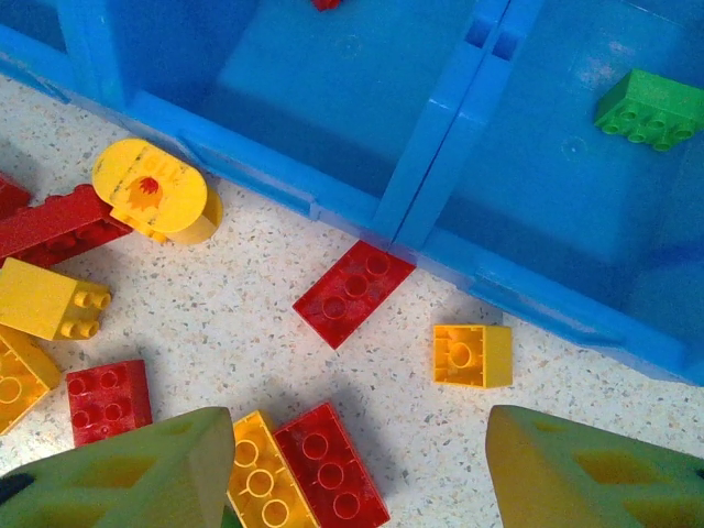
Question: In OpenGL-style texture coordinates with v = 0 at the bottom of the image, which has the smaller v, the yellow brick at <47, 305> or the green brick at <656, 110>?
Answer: The yellow brick

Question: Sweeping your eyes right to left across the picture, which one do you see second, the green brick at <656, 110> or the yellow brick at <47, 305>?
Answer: The yellow brick

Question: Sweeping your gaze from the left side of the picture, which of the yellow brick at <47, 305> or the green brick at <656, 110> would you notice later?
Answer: The green brick

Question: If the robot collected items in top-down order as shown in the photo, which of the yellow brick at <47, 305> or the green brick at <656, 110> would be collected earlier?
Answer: The green brick

